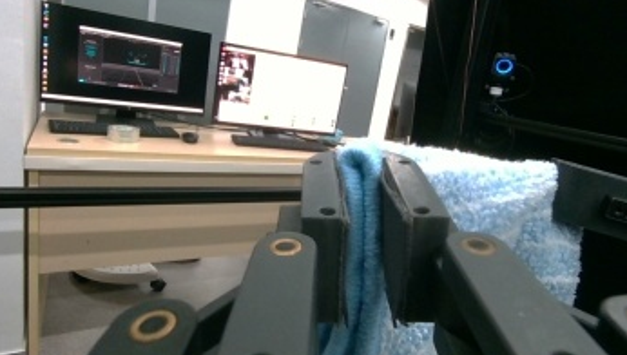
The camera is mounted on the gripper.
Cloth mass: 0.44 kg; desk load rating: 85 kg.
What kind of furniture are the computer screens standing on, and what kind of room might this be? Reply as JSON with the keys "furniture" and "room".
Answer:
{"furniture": "desk", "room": "office or lab"}
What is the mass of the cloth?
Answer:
0.44 kg
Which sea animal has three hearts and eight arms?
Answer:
An octopus has three hearts and eight arms.
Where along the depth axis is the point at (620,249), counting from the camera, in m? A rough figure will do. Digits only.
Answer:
1.1
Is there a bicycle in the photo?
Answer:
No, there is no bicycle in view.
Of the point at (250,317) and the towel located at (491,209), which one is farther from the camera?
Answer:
towel located at (491,209)
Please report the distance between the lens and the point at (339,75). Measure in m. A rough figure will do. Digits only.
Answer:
1.9
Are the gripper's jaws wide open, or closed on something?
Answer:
Closed on something
